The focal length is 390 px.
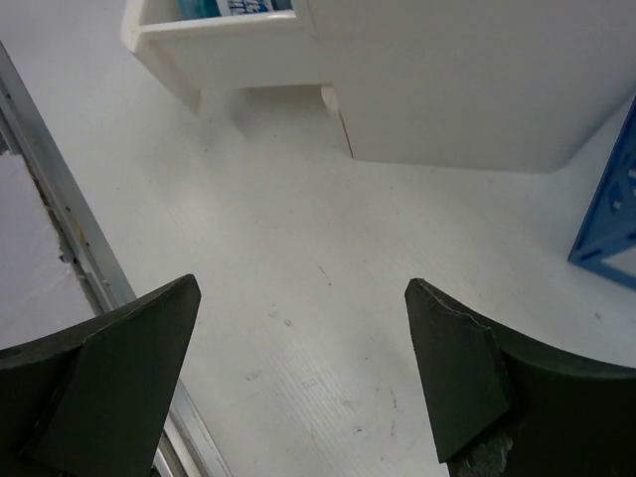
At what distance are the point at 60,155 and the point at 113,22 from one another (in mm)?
172

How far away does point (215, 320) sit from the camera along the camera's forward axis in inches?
13.53

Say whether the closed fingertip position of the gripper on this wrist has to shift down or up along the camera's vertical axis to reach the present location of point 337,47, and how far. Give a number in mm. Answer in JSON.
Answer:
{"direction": "up", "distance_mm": 125}

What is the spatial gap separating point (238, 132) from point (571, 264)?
31.3cm

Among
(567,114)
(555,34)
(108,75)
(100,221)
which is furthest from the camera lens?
(108,75)

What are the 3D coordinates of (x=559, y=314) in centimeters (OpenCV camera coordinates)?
(18.0, 5.2, 28.7)

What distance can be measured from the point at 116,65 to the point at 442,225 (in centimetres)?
40.1

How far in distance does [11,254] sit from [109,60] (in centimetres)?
24.2

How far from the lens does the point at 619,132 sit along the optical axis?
300 millimetres

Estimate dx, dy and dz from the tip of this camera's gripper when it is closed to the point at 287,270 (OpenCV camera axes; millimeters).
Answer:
(-20, 6, 191)

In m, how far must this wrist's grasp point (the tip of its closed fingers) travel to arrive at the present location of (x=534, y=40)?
0.154

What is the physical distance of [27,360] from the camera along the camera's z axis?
2.74 inches

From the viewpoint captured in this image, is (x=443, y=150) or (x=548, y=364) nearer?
(x=548, y=364)

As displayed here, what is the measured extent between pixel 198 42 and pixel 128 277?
0.759 ft

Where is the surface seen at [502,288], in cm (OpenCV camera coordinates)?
(14.3, 3.4, 30.0)

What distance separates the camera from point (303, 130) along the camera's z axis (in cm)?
36.9

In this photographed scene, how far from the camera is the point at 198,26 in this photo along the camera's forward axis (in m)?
0.231

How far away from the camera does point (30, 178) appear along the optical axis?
428 mm

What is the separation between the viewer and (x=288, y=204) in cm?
35.5

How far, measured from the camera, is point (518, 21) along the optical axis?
0.168 m

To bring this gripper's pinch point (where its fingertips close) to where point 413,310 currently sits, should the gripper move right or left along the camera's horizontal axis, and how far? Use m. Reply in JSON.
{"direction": "right", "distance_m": 0.041}

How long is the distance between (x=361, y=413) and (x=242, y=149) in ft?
0.851

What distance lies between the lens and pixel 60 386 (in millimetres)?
70

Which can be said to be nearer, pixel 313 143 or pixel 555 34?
pixel 555 34

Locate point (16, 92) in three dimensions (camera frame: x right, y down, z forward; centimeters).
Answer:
(-37.9, -19.0, 48.3)

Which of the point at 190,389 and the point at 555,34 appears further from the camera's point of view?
the point at 190,389

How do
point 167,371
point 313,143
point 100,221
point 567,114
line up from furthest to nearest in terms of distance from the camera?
1. point 100,221
2. point 313,143
3. point 567,114
4. point 167,371
